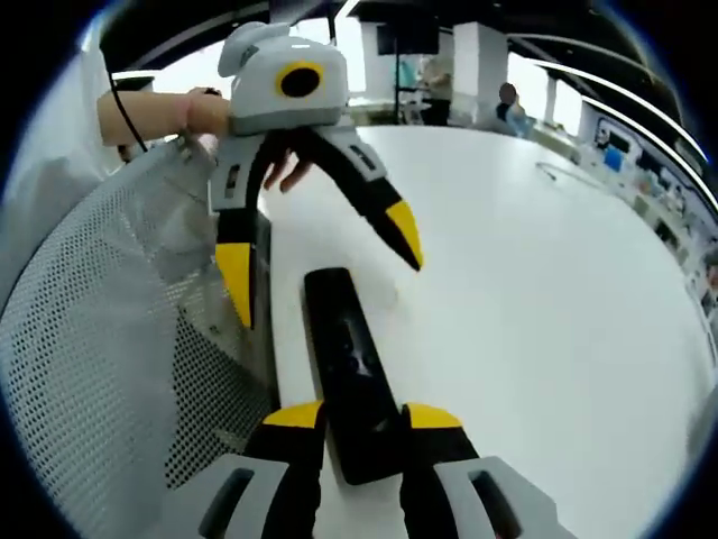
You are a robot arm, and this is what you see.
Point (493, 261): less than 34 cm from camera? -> yes
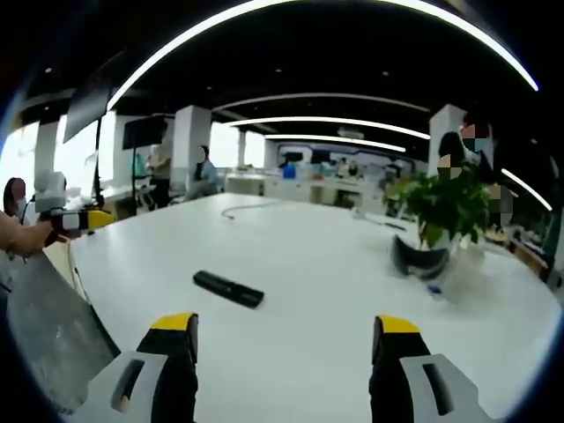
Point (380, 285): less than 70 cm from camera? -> yes
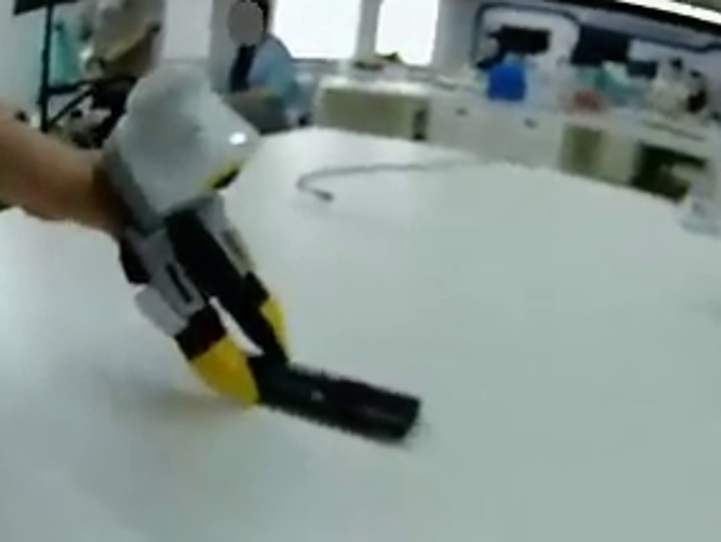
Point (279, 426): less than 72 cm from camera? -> yes
